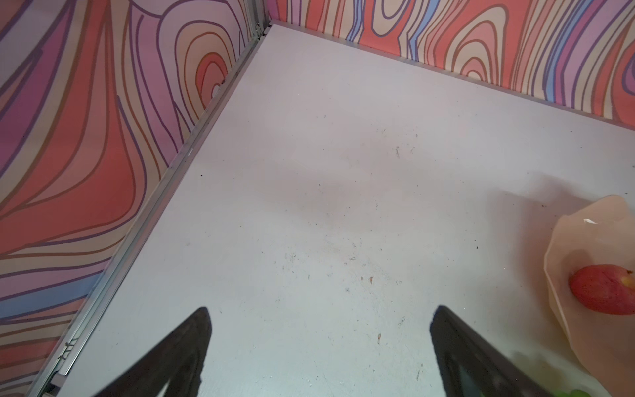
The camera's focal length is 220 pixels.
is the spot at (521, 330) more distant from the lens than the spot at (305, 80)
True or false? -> false
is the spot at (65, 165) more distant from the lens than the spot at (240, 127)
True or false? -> false
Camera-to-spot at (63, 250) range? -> roughly 0.268 m
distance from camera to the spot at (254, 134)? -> roughly 0.372 m
